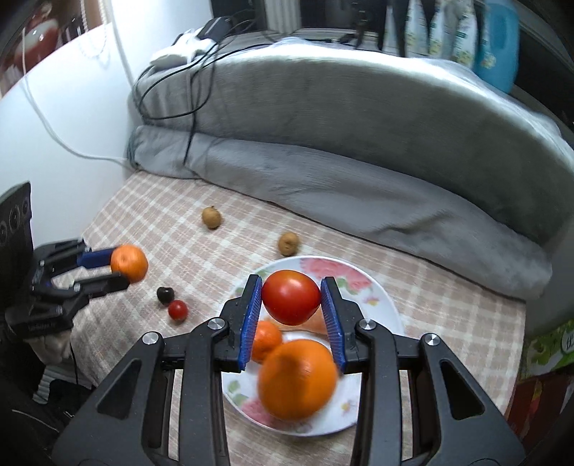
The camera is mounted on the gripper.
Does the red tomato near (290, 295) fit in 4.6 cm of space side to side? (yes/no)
yes
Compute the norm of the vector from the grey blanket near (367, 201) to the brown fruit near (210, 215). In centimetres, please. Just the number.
21
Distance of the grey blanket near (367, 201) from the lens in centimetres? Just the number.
25
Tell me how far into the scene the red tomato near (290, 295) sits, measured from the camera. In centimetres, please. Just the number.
11
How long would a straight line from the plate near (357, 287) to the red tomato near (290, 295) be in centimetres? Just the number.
12
